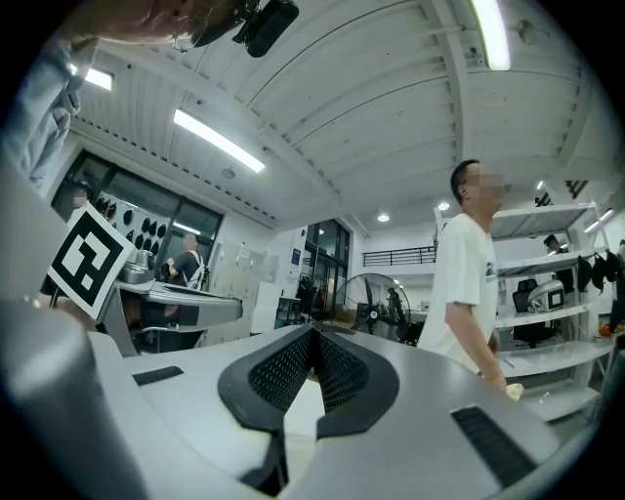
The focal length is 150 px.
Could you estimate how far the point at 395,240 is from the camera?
21.987 feet

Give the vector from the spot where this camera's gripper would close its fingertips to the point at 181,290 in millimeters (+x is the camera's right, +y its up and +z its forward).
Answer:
(-151, 9, 32)

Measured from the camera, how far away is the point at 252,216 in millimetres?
3159

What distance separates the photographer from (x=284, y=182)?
2.30 m

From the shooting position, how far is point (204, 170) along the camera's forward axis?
6.712 ft

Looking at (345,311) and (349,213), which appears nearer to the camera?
(345,311)

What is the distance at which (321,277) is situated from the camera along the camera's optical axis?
5.45 metres

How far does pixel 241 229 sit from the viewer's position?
3.05 meters

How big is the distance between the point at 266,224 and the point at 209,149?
2.00 m

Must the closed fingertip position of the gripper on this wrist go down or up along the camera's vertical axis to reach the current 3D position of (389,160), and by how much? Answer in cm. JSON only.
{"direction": "up", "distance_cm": 126.3}

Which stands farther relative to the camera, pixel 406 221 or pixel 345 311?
pixel 406 221

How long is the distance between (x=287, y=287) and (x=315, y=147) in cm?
317.6

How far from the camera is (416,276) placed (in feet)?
18.83

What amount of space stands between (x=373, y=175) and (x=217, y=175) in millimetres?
2613

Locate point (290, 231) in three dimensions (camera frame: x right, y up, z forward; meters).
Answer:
(-0.640, 0.602, 4.061)

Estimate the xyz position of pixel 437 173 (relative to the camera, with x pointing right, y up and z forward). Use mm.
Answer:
(1707, 1102, 1521)

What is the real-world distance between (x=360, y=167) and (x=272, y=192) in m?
1.62

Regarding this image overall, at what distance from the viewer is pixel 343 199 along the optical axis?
2.46 meters

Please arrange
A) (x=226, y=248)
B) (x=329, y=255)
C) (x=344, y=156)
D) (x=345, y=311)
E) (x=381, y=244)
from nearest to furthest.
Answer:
(x=345, y=311), (x=344, y=156), (x=226, y=248), (x=329, y=255), (x=381, y=244)

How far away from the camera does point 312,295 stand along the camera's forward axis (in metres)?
3.99

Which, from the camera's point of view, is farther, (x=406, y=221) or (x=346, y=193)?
(x=406, y=221)

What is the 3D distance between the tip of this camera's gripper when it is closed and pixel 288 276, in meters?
3.84

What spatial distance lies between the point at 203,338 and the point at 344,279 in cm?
577.3

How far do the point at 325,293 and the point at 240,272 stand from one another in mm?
3637

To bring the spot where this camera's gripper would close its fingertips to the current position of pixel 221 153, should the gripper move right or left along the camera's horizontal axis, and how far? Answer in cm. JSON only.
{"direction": "left", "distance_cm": 135.9}

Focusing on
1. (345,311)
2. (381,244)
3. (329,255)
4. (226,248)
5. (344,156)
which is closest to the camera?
(345,311)

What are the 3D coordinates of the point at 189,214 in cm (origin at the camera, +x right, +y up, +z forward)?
(-253.8, 80.6, 246.5)
